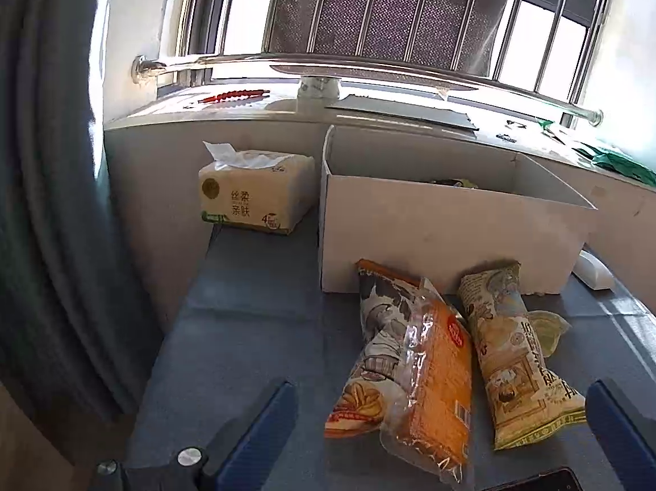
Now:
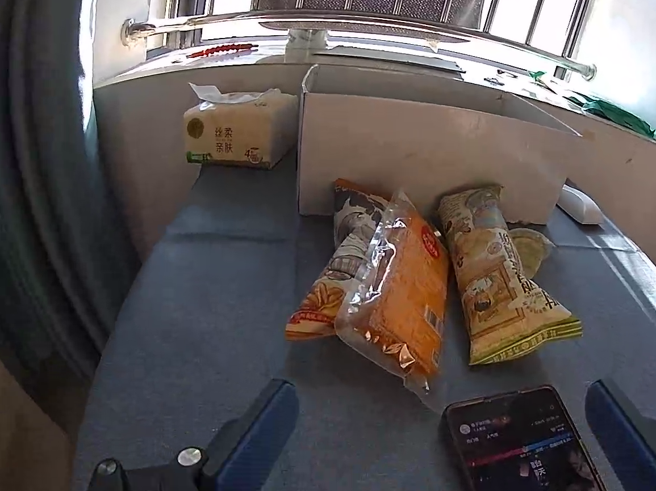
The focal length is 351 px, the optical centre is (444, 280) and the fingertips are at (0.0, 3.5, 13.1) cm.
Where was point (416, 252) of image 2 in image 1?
[444, 348]
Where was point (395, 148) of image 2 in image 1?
[417, 231]
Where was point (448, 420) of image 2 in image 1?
out of view
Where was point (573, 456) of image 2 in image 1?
out of view
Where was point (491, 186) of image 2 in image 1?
[510, 266]
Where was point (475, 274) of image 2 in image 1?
[499, 365]
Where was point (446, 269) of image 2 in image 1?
[470, 355]
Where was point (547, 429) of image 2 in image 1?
out of view
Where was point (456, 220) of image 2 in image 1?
[478, 304]
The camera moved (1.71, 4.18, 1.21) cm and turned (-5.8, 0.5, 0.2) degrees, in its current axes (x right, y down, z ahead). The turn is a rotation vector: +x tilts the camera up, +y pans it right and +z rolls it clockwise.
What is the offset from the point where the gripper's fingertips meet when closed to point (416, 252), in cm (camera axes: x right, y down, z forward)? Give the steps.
Same point in image 1: (444, 348)
Lens distortion: small
Corrected for the turn = (444, 348) rotated by (5.8, -0.5, -0.2) degrees = (441, 312)
Parallax in y = 312 - 252 = 60 px
Pixels from centre = 312 - 280 = 32 px
Depth = (focal length * move down - pixels from centre * move ahead) / parallax = (351 * 4.18 - 32 * 1.21) / 60 = (1467.18 - 38.72) / 60 = 1428.46 / 60 = 23.8 cm
Right of the camera = (x - centre x) * depth / focal length = (416 - 444) * 23.8 / 351 = -1.9 cm
Down from the camera = (y - centre y) * depth / focal length = (252 - 280) * 23.8 / 351 = -1.9 cm
Offset = (right, down, depth) - fingertips = (-1.9, -1.9, 23.8) - (0.0, 3.5, 13.1) = (-1.9, -5.4, 10.7) cm
If I closed now, would that point be between the fingertips? no
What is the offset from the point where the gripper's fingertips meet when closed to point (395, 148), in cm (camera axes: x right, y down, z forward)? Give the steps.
Same point in image 1: (417, 231)
Lens distortion: too large to triangulate
Depth by eye: about 29.4 cm
Right of the camera: about -4.3 cm
Down from the camera: about -11.8 cm
Offset = (right, down, depth) - fingertips = (-4.3, -11.8, 29.4) - (0.0, 3.5, 13.1) = (-4.3, -15.3, 16.3) cm
If I closed now, would that point be between the fingertips? no
